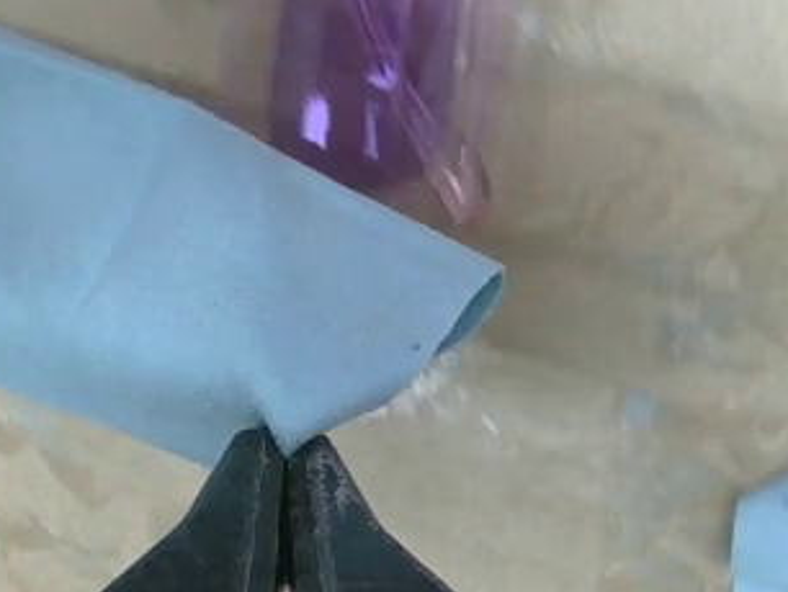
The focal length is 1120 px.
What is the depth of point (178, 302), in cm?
15.5
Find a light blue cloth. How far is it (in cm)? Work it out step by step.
Position in the image: (81, 243)
Edges: (57, 405), (165, 94)
Apparent size = sqrt((165 - 57)**2 + (405 - 94)**2) = 329 px
Real size ~ 5.2 cm
Distance from the camera = focal length * real size / apparent size = 1120 * 5.2 / 329 = 17.7 cm
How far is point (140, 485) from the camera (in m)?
0.254
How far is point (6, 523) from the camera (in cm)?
26.9
